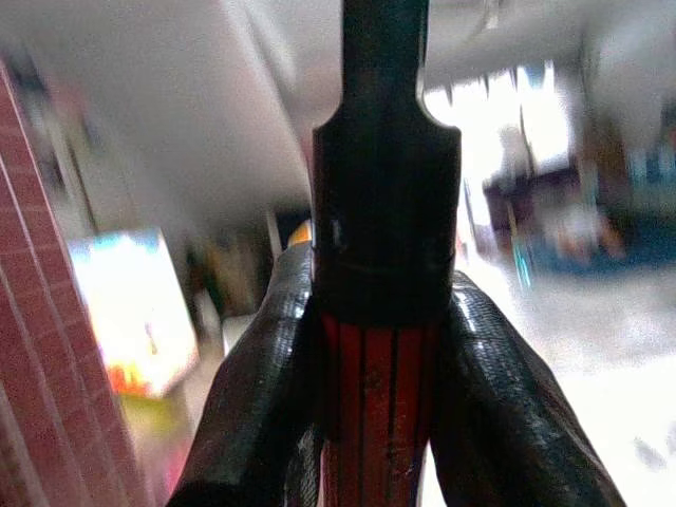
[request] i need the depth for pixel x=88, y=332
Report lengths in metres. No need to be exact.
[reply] 0.56 m
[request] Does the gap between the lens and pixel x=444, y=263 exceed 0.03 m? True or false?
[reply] true
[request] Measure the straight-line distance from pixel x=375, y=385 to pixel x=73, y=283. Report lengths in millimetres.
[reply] 602 mm
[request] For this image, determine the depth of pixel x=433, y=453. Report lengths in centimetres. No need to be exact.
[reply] 7 cm
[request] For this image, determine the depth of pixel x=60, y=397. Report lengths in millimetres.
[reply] 503 mm
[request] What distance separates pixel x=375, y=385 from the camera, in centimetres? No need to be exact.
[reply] 7 cm
